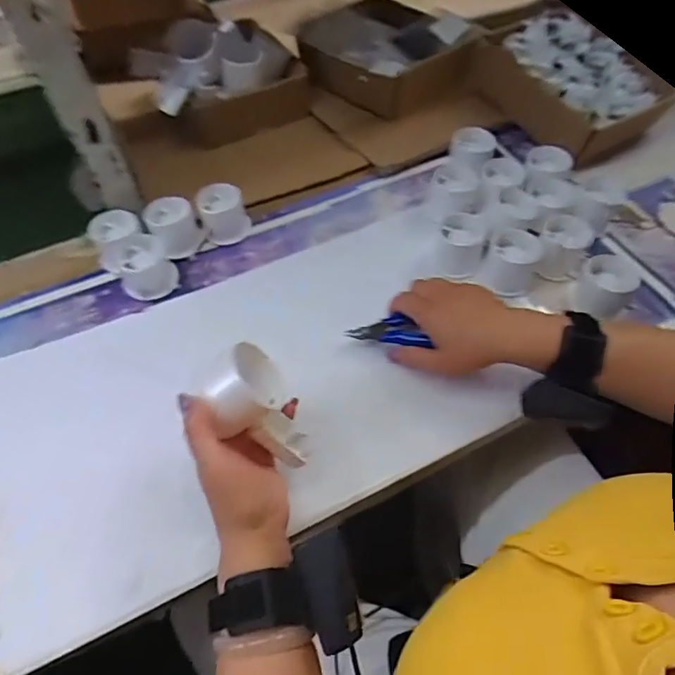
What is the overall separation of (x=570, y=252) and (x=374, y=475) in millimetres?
314

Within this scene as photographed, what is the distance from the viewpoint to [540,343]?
17.81 inches

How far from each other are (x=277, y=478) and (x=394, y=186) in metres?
0.427

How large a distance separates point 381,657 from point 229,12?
112.6cm

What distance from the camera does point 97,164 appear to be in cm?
54.5

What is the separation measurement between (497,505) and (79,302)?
0.529 metres

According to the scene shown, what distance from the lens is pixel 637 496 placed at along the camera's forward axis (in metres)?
0.311

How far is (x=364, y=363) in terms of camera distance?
52.6 centimetres

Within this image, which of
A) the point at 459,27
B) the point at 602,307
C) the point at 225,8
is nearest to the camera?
the point at 602,307

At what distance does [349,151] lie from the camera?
74.6cm

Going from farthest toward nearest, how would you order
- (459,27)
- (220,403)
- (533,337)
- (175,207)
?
(459,27), (175,207), (533,337), (220,403)

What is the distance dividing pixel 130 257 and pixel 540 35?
0.631 metres

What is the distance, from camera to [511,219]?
0.574m

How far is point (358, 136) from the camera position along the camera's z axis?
0.737 meters

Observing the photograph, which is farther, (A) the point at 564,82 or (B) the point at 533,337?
(A) the point at 564,82

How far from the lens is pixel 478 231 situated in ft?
1.861

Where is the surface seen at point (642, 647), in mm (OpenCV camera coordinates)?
(118, 120, 199)

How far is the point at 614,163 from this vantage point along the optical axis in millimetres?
677

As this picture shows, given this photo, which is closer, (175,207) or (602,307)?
(602,307)

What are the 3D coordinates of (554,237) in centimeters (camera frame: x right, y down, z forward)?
(24.2, -11.1, 57.2)

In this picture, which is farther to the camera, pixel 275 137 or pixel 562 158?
pixel 275 137

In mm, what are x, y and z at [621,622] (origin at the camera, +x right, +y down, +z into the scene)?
(121, 121, 219)

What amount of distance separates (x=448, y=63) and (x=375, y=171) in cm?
20.5
